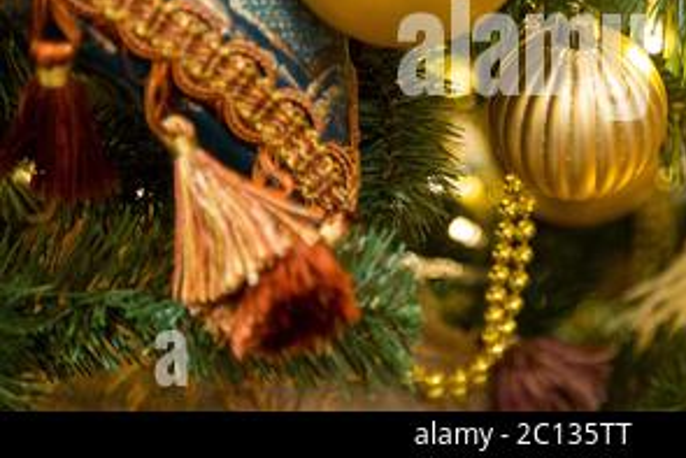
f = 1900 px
**Of the decorative fringe at pixel x=252, y=256 and the gold bead garland at pixel x=496, y=298, which sits deeper in the scene?
A. the gold bead garland
B. the decorative fringe**
A

**Of the point at x=177, y=338 and the point at x=436, y=298, which sits deeper in the scene?
A. the point at x=177, y=338
B. the point at x=436, y=298**
B

**If I drew a straight line from the gold bead garland at pixel x=496, y=298 to the decorative fringe at pixel x=252, y=256, how long would it be?
A. 0.077 metres
B. 0.167 metres**
B

**What depth would a depth sensor at the camera report for the point at x=354, y=354?
A. 0.566 metres
B. 0.317 metres
C. 0.177 metres**
A

**How much distance separates the camera from the point at x=291, y=294?
A. 0.258 metres
B. 0.531 metres**
B

**What distance is there between the point at x=354, y=354 and the point at x=436, y=298?
A. 0.525 metres
B. 0.116 metres
C. 1.119 metres
D. 0.246 metres**
D

